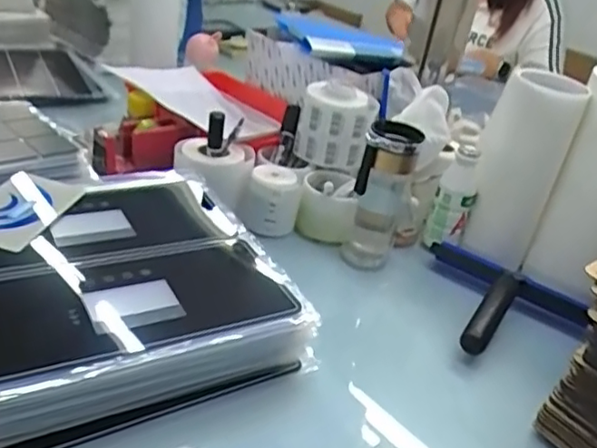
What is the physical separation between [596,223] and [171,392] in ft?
1.881

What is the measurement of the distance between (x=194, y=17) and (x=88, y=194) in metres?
0.888

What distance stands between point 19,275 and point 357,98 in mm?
490

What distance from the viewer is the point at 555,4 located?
5.806ft

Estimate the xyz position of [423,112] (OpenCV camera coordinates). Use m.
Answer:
(0.170, -0.153, 0.852)

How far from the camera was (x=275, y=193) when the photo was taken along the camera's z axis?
788mm

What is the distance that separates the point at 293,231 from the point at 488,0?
1.202 meters

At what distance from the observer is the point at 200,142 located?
2.777 feet

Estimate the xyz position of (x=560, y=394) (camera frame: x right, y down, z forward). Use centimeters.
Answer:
(24.9, 16.2, 59.5)

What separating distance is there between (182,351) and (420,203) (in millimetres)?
452

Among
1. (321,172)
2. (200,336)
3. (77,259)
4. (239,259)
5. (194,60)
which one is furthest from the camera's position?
(194,60)

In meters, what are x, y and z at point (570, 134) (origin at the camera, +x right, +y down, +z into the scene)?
(0.336, -0.110, 0.771)

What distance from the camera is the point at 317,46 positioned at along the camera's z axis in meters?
0.931

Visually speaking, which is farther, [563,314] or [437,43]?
[437,43]

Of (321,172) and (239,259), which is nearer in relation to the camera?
(239,259)

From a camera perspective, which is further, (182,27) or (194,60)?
(182,27)

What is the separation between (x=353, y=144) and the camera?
0.850 metres

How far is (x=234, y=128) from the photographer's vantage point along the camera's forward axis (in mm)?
811

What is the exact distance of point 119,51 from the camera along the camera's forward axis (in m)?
1.180

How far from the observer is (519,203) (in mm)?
828

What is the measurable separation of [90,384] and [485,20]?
63.32 inches

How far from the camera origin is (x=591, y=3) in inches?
74.36

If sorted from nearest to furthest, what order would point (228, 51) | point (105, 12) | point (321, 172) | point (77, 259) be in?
point (77, 259) < point (321, 172) < point (105, 12) < point (228, 51)
